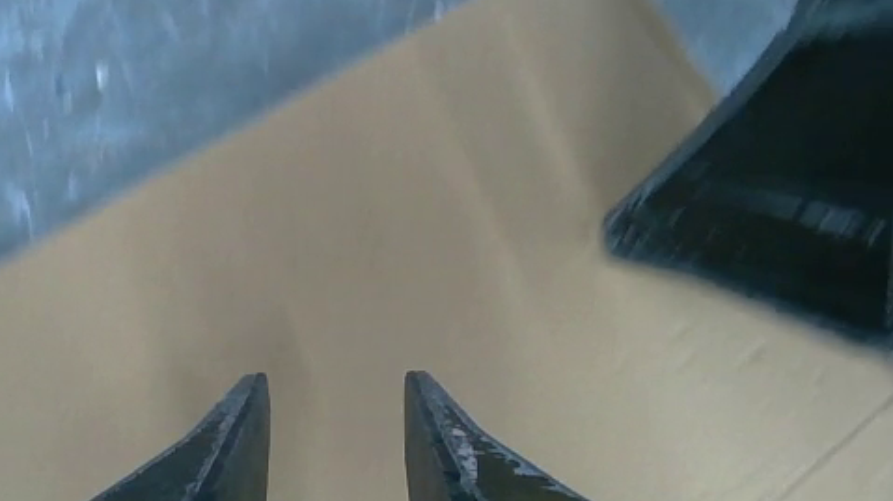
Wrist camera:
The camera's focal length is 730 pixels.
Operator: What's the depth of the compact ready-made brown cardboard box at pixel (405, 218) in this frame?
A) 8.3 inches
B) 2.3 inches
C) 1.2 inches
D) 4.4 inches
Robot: A) 8.3 inches
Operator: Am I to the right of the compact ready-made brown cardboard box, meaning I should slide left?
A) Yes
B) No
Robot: B) No
